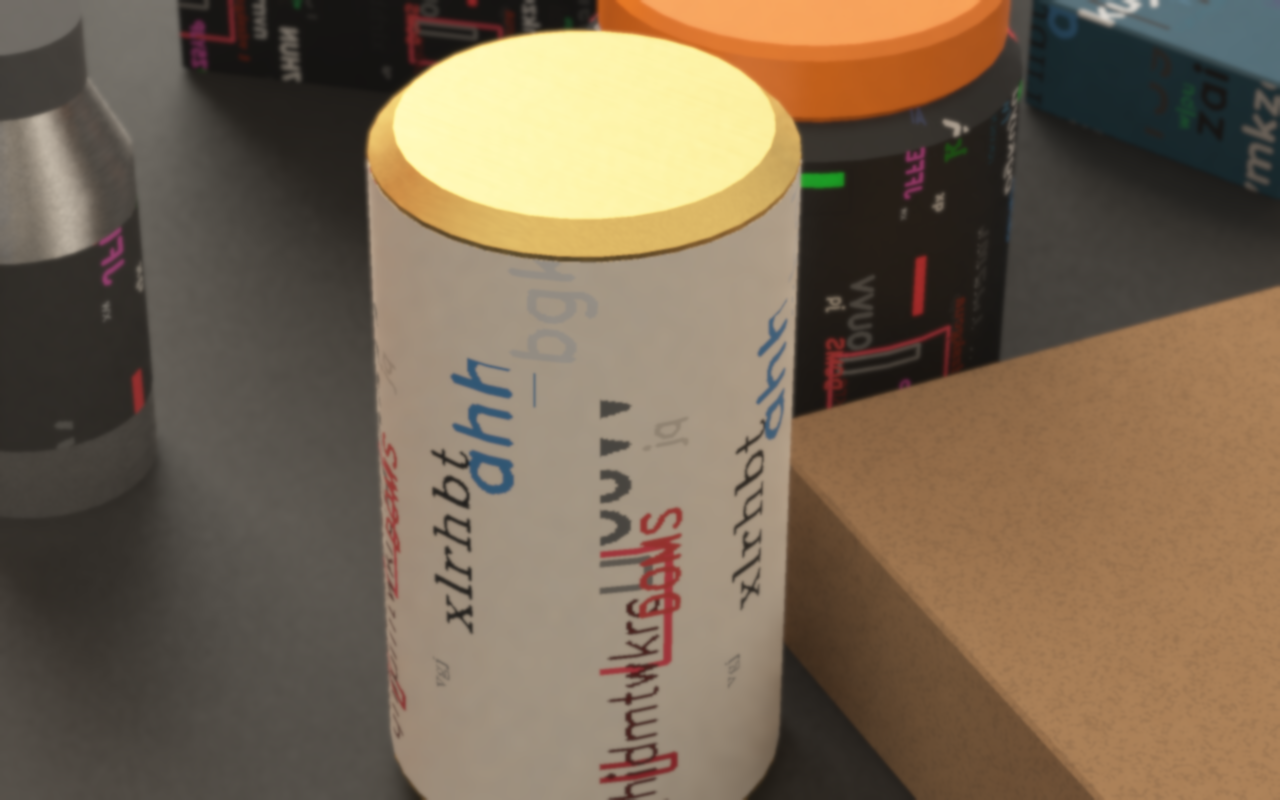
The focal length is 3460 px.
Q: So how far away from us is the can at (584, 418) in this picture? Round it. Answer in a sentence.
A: From the look of it, the can at (584, 418) is 52 cm from the camera.
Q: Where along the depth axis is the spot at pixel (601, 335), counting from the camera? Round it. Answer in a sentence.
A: In camera coordinates, the spot at pixel (601, 335) has a depth of 51 cm.
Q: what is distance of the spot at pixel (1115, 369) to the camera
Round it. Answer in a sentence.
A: In camera coordinates, the spot at pixel (1115, 369) has a depth of 62 cm.
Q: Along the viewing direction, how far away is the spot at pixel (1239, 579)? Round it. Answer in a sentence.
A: The photo places the spot at pixel (1239, 579) at a depth of 57 cm.
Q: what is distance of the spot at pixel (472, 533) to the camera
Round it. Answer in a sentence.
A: The photo places the spot at pixel (472, 533) at a depth of 53 cm.
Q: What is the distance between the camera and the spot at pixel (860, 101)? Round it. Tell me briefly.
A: The depth of the spot at pixel (860, 101) is 60 cm.
